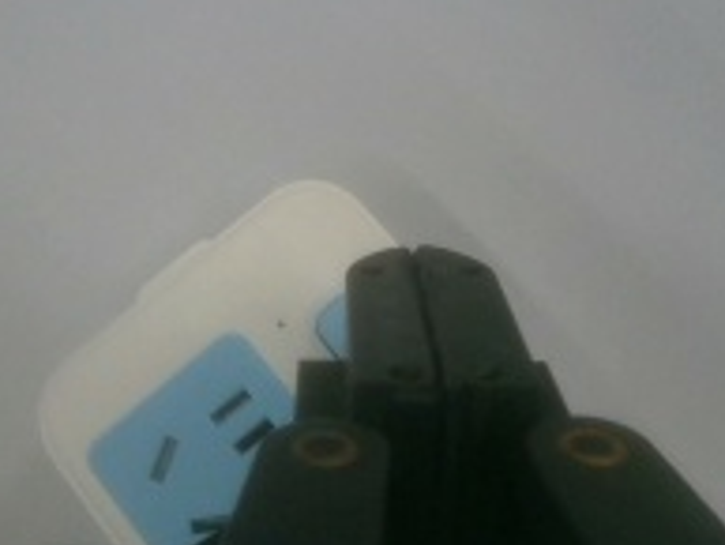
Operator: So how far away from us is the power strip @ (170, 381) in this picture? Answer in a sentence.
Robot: The power strip @ (170, 381) lies at roughly 14.2 cm from the camera.
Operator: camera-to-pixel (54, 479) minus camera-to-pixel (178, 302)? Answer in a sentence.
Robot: The depth of pixel (54, 479) exceeds that of pixel (178, 302) by 2.3 cm.
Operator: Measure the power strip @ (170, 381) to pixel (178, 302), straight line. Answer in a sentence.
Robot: The power strip @ (170, 381) and pixel (178, 302) sit about 1.4 cm from each other.
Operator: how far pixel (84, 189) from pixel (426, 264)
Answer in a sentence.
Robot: As the crow flies, pixel (84, 189) to pixel (426, 264) is 9.3 cm.
